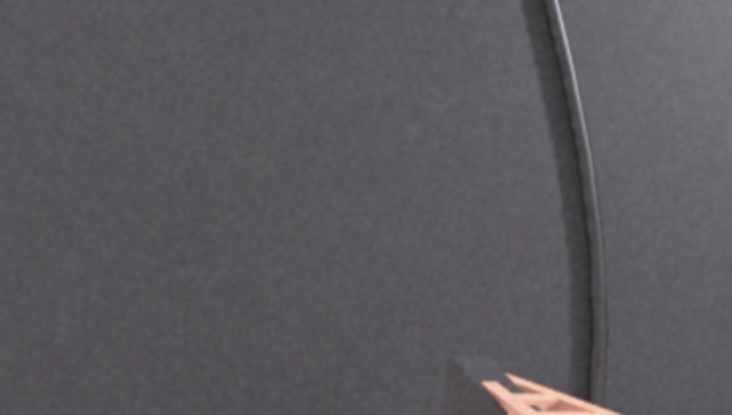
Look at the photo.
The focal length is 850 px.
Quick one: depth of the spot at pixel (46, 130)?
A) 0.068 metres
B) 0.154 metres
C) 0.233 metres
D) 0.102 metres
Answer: C
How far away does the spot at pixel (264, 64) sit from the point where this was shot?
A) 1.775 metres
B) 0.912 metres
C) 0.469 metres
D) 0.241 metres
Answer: D
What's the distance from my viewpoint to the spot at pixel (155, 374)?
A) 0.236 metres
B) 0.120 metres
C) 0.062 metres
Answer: A
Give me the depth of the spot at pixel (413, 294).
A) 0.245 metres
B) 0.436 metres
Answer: A
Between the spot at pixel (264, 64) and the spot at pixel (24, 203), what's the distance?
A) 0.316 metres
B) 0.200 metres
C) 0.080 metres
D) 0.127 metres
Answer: C
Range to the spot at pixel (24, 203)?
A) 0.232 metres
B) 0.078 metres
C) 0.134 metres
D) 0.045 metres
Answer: A
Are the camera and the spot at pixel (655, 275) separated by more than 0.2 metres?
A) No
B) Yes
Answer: B
